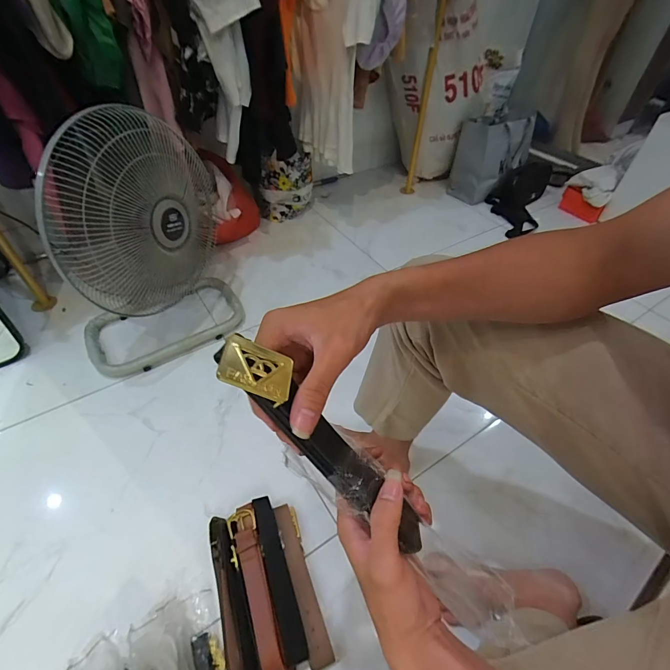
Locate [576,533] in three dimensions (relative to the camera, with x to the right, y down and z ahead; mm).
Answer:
(471, 387, 711)

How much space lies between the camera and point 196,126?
0.973 meters

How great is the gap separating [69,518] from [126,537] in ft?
0.412

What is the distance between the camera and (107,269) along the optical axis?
28.76 inches

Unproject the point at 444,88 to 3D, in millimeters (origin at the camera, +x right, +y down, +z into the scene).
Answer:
(400, -901, 1333)

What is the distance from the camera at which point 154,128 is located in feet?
2.494

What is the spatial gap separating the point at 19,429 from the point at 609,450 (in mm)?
1127

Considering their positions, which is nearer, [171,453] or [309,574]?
[309,574]

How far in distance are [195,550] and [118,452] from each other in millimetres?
293

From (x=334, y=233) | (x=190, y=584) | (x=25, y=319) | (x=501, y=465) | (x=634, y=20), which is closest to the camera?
(x=190, y=584)

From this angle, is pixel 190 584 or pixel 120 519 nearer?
pixel 190 584

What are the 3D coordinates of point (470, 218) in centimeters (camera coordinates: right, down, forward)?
(55.4, -47.6, 148.6)

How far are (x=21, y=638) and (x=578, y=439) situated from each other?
0.890 m

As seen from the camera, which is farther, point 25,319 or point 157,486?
point 25,319

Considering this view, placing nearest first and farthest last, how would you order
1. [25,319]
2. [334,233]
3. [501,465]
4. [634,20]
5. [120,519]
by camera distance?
[120,519], [501,465], [25,319], [334,233], [634,20]

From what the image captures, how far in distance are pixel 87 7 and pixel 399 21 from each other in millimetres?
747

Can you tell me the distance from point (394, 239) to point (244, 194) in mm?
595

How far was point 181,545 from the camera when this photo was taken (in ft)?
2.289

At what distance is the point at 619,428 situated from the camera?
14.30 inches

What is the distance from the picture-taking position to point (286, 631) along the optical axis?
577 mm

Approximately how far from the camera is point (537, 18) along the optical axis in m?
1.655

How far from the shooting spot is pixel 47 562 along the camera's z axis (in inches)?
26.45

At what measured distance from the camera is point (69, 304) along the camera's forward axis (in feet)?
3.698
